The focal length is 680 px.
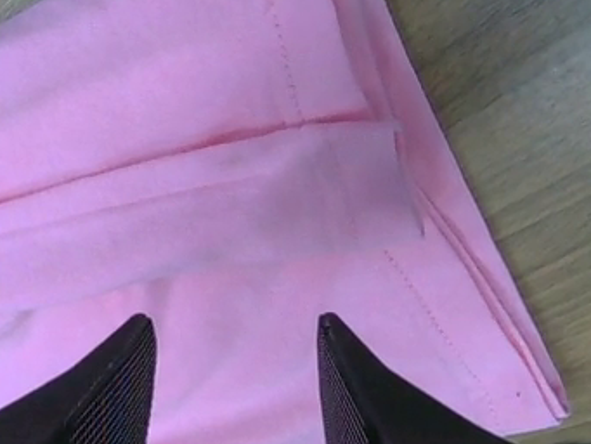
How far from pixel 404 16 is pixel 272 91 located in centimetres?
3.8

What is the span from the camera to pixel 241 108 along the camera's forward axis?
18.5cm

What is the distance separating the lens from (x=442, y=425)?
86 mm

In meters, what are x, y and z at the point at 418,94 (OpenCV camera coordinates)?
(0.031, -0.032, 0.175)

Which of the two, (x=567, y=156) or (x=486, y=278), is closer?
(x=567, y=156)

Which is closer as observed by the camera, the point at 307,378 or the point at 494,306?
the point at 494,306

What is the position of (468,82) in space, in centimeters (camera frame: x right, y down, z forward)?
(4.3, -3.5, 17.2)

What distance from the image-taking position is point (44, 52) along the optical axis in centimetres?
18.6

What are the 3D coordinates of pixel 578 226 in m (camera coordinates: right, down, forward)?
(0.075, 0.001, 0.185)

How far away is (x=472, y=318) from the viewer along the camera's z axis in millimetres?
204

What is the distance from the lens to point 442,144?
181 millimetres

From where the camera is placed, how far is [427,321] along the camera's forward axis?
20.7cm

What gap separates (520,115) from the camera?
174 millimetres

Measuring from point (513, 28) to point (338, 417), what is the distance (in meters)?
0.105

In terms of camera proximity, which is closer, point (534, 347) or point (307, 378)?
point (534, 347)

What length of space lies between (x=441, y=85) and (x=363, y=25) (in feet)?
0.082

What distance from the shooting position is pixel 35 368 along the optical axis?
9.70 inches

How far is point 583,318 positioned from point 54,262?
164mm

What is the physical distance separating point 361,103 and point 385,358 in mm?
84

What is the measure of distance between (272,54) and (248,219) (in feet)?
0.158

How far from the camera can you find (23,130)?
199mm

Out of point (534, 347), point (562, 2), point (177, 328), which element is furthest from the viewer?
point (177, 328)

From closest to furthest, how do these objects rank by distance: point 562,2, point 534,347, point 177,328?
1. point 562,2
2. point 534,347
3. point 177,328
